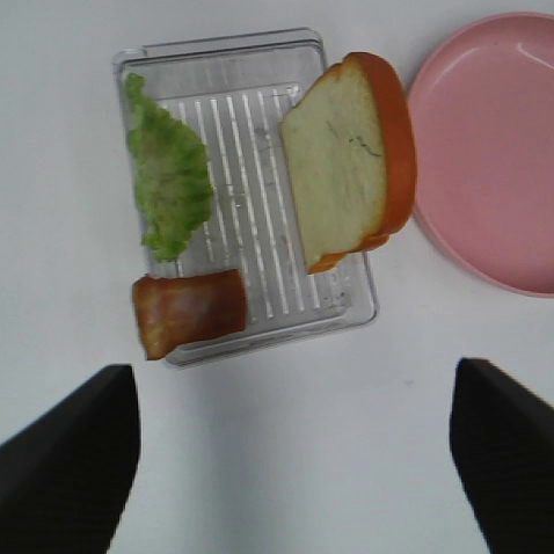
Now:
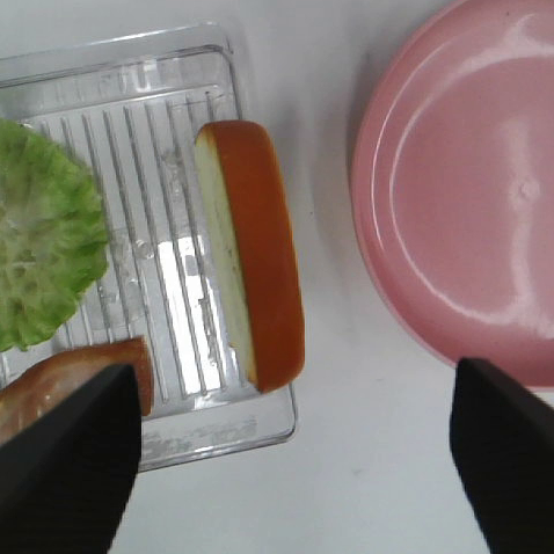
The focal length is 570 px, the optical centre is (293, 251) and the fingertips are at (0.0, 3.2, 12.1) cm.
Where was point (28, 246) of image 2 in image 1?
[159, 189]
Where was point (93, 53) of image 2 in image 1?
[218, 48]
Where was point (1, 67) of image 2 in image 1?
[157, 50]
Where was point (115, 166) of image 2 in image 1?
[222, 138]
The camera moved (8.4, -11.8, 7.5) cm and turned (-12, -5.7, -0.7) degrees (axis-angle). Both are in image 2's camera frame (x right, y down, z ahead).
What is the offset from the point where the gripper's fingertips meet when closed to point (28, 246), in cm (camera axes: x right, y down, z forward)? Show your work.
Same point in image 1: (159, 189)
Lens distortion: small
With the camera's turn undone = (159, 189) rotated by (12, 5.7, 0.7) degrees = (215, 64)
Shift in x = 215 − 28 = 187 px
Pixels from centre = 215 − 293 = -78 px
Depth = (focal length × move right − pixels from centre × move ahead) / shift = (570 × 8.4 − (-78) × 7.5) / 187 = (4788 − (-585)) / 187 = 5373 / 187 = 28.7 cm
Right of the camera ≈ -13.2 cm
Down from the camera ≈ -0.3 cm
From the fingertips = (right, down, depth) − fingertips = (-13.2, -0.3, 28.7) − (0.0, 3.2, 12.1) = (-13.2, -3.5, 16.6) cm
Between the fingers? no
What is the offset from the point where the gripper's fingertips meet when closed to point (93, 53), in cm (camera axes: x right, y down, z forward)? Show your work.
Same point in image 1: (218, 48)
Lens distortion: small
With the camera's turn undone = (218, 48) rotated by (12, 5.7, 0.7) degrees = (274, -98)
Shift in x = 274 − 93 = 181 px
Pixels from centre = 274 − 293 = -19 px
Depth = (focal length × move right − pixels from centre × move ahead) / shift = (570 × 8.4 − (-19) × 7.5) / 181 = (4788 − (-142.5)) / 181 = 4930.5 / 181 = 27.2 cm
Right of the camera ≈ -9.4 cm
Down from the camera ≈ -9.3 cm
From the fingertips = (right, down, depth) − fingertips = (-9.4, -9.3, 27.2) − (0.0, 3.2, 12.1) = (-9.4, -12.5, 15.1) cm
Between the fingers? no
